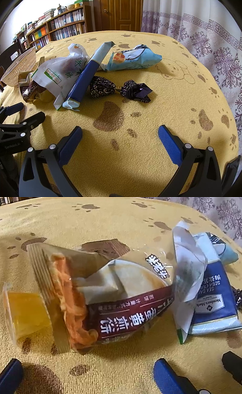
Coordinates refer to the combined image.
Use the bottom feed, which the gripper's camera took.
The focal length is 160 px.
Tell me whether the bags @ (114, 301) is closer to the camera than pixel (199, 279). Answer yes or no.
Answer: Yes.
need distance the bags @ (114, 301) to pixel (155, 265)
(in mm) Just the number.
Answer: 42
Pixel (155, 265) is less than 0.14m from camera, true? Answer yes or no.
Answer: Yes.
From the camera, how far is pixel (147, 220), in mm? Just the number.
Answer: 317
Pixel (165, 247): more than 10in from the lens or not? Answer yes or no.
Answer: No.
